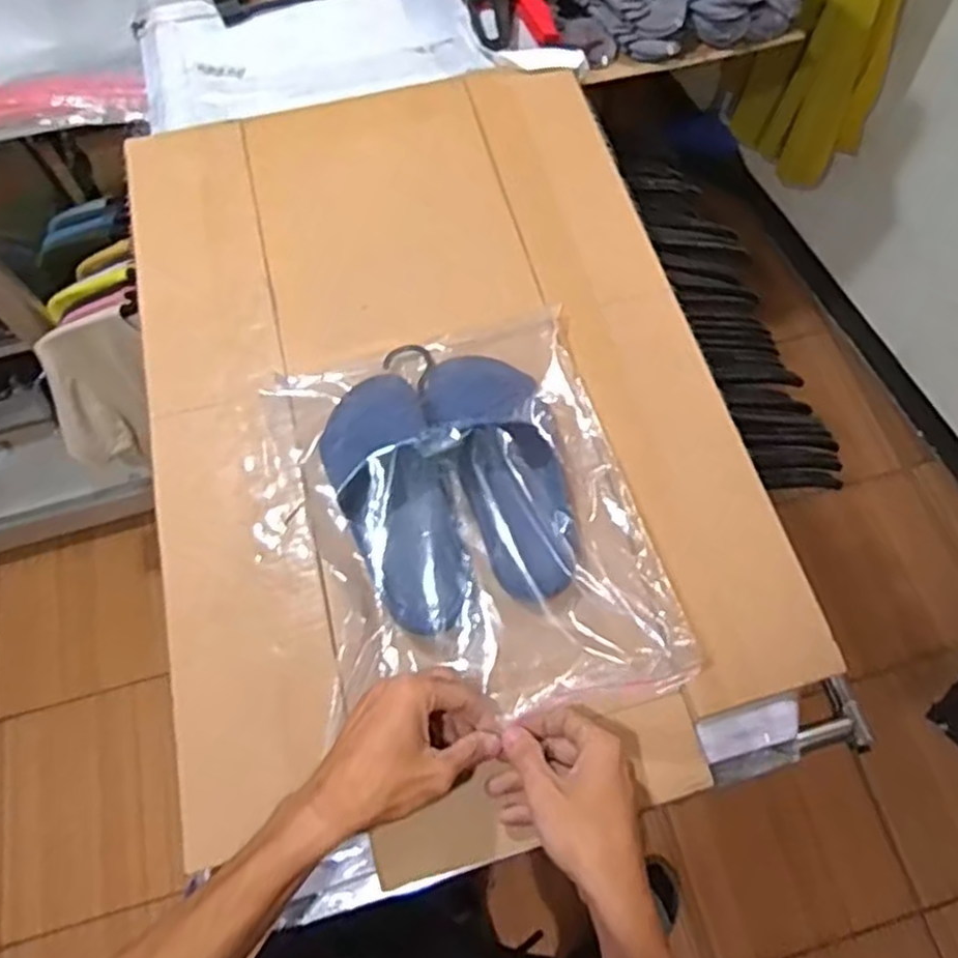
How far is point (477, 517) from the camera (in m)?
0.60
